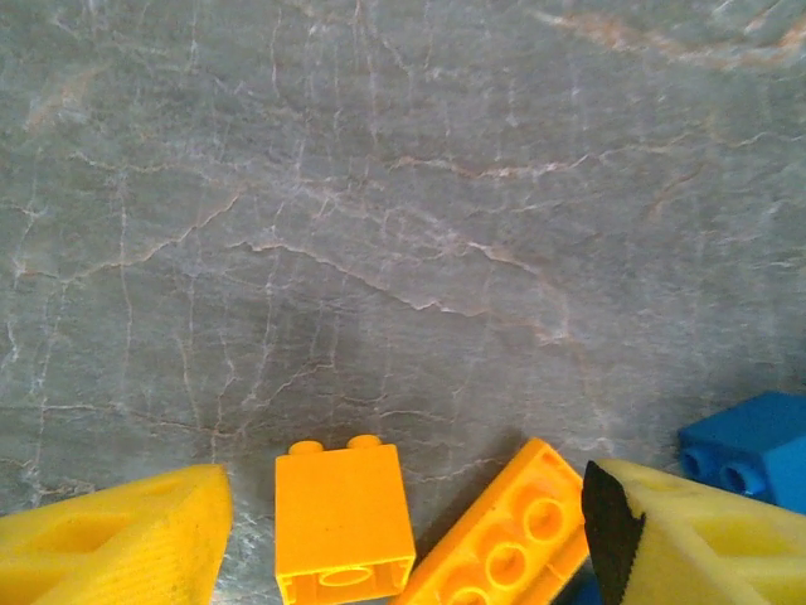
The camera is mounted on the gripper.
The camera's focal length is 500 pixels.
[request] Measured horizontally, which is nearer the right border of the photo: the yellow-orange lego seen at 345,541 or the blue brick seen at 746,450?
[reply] the blue brick
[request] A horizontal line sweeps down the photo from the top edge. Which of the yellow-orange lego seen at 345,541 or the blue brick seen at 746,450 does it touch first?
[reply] the blue brick
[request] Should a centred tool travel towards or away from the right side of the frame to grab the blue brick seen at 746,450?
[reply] towards
